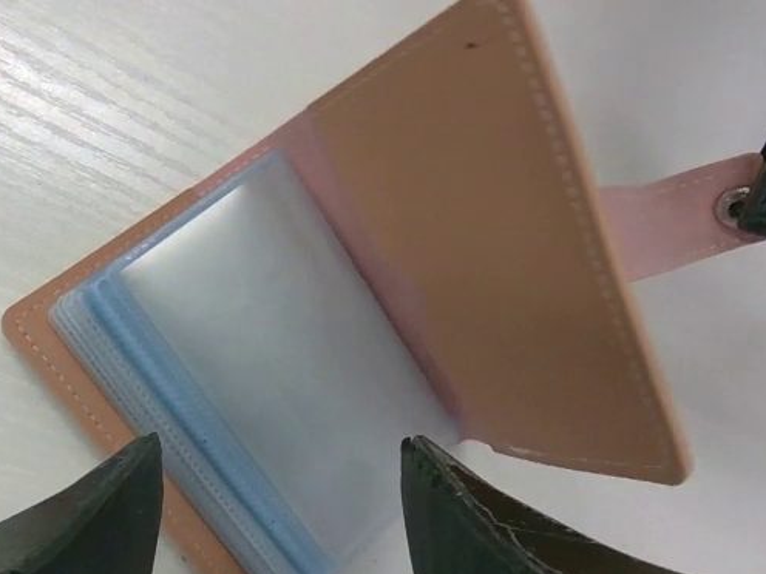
Sideways adjustment for the card holder seen at (515, 230) (centimeters)? Round it. Number only. Use signs: + is left. Answer: -5
